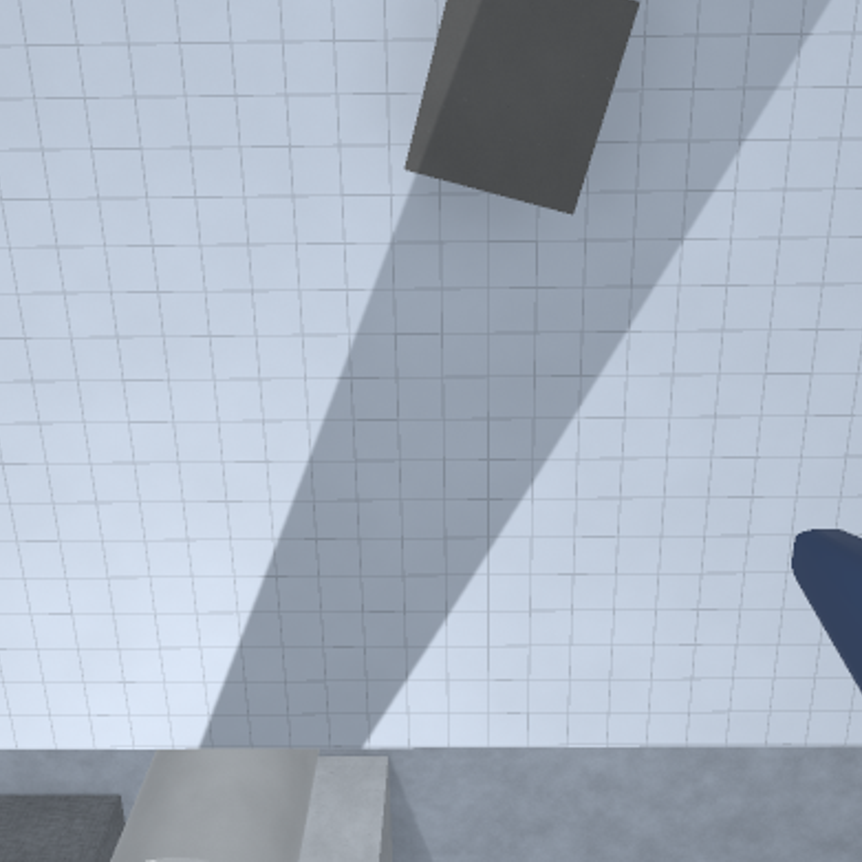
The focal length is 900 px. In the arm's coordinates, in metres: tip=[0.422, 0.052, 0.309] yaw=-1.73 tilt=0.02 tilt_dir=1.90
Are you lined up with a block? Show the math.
Block: pixel (519, 82)
Spot straight below the gripper: (418, 212)
Gap right in the picture ≈ 0.032 m
Gap up in the picture ≈ 0.048 m
Picture right, in the arm's axes = (cos(yaw), sin(yaw)) = (cos(-1.73), sin(-1.73)) = (-0.159, -0.987)
Picture up, in the arm's axes = (-sin(yaw), cos(yaw)) = (0.987, -0.159)
Move = gap right × picture right + gap up × picture up = 0.032 × (-0.159, -0.987) + 0.048 × (0.987, -0.159) = (0.042, -0.039) m
Target = tip + move = (0.422, 0.052) + (0.042, -0.039) = (0.464, 0.013) m
Length of the move = √(0.042² + (-0.039)²) = 0.057 m
Lined up (within 0.02 m)? 0.057 ≥ 0.02, so no
